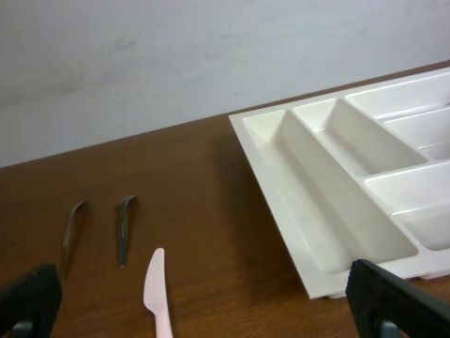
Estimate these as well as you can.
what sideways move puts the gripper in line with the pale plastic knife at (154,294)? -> Left 1.9 inches
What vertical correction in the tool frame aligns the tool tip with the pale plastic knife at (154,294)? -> Down 6.4 inches
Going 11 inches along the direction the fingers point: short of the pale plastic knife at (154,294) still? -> Nope
